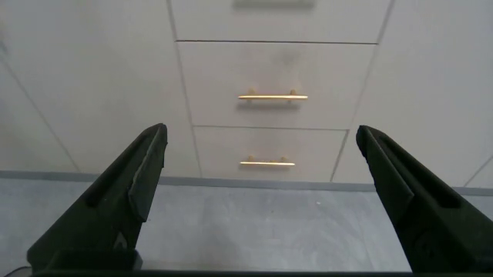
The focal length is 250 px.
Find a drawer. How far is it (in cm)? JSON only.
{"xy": [309, 147], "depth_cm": 68.0}
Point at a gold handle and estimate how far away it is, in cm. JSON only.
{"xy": [252, 96], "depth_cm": 57.1}
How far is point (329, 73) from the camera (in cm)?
53.7
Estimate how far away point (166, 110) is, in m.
0.628
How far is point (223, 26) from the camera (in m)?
0.484
